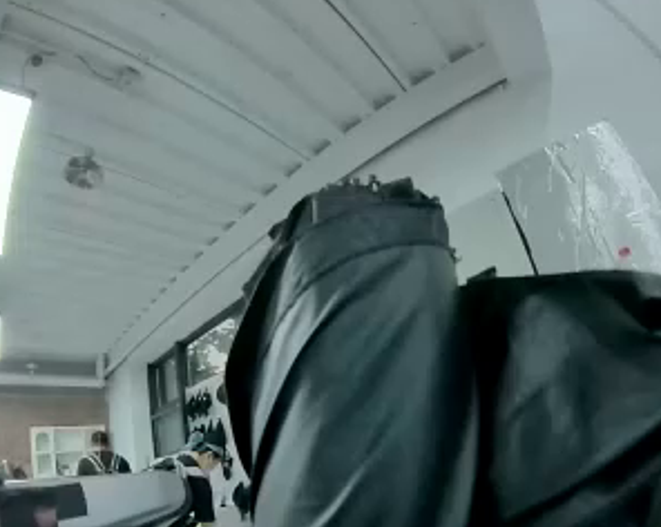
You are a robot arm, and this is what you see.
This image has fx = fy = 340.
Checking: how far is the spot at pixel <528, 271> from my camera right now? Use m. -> Looks like 0.890 meters.
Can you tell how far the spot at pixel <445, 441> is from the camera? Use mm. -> That's 73 millimeters.
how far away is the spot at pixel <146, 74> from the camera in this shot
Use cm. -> Somewhere near 152.6 centimeters.
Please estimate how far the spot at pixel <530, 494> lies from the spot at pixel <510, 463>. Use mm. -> About 10 millimeters, straight-line.
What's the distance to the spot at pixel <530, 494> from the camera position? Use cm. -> It's about 6.5 centimeters away.
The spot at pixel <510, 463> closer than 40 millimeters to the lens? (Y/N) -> N
